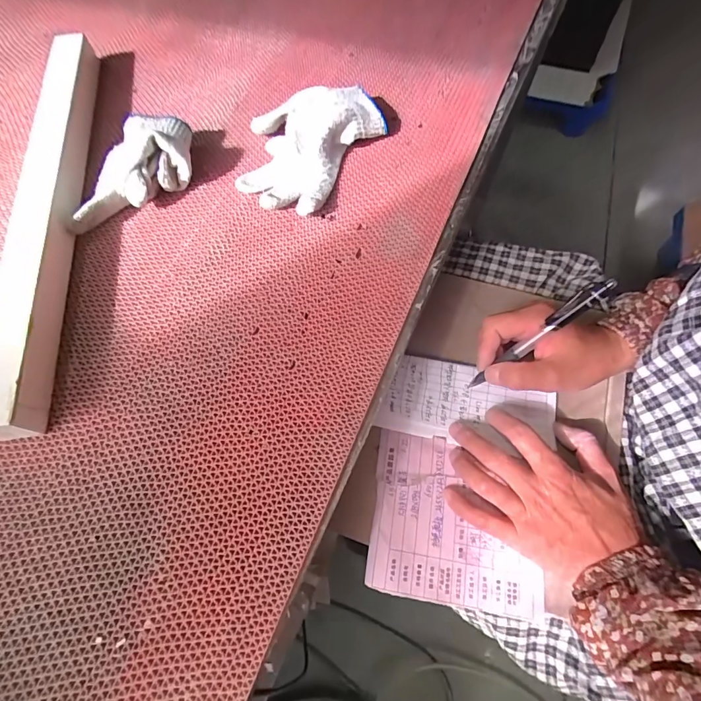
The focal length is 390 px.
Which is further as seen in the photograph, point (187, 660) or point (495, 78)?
point (495, 78)

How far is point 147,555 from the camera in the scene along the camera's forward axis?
27.1cm

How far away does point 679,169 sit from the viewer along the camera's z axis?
1.226m

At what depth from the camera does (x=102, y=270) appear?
369 mm

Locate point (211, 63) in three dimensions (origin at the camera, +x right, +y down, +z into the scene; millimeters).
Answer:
(-169, -350, 471)

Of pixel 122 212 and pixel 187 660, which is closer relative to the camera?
pixel 187 660

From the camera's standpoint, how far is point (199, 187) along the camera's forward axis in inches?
15.99

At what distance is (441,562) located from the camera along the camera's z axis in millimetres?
327

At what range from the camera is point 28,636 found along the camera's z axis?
0.833 feet

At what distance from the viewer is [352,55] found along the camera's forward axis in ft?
1.576

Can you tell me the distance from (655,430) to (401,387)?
7.79 inches

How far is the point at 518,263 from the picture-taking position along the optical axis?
1.408 ft

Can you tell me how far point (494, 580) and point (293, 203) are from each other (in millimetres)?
391

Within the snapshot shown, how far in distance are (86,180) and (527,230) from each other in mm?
1187

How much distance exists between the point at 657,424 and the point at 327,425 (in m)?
0.243

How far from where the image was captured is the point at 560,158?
117.7cm

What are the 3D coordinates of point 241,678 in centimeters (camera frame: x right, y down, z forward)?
(-6.8, 20.5, 24.1)

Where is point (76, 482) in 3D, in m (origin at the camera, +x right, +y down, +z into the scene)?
(-0.208, 0.100, 0.292)

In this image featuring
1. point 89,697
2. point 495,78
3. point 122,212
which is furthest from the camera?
point 495,78

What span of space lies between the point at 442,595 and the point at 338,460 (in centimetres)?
14.7

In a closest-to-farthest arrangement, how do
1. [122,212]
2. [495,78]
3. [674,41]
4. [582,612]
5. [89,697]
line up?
[89,697]
[582,612]
[122,212]
[495,78]
[674,41]

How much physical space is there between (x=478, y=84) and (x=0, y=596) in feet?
2.119

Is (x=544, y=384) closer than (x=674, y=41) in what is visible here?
Yes
